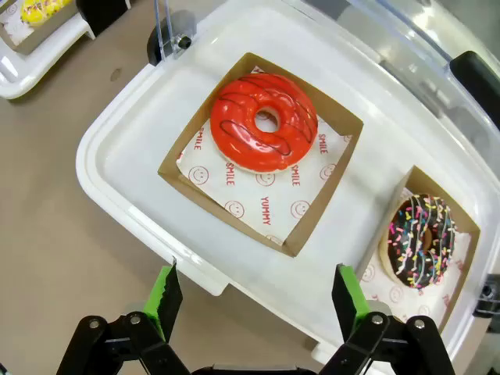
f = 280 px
[request] Ranking the objects by how close they appear to the image's bottom edge, closest first, does the chocolate donut seen at (416, 250) rank above the red donut seen at (259, 151)?
[reply] yes
[request] From the middle of the image, which direction, right or left, should a sideways sweep go so that it meets the white tray seen at (123, 148) on its way to the border?
[reply] left
[request] Passing an item from the spot of the chocolate donut seen at (416, 250) to the spot of the red donut seen at (259, 151), which image direction does it move: right or left?
[reply] left
[request] Would a person facing the camera need to reach to their left to get the white tray seen at (123, 148)?
[reply] no
[request] To widen the gap between the red donut seen at (259, 151) and the chocolate donut seen at (416, 250) by moving only the red donut seen at (259, 151), should it be shoved left or right in the image?
[reply] left
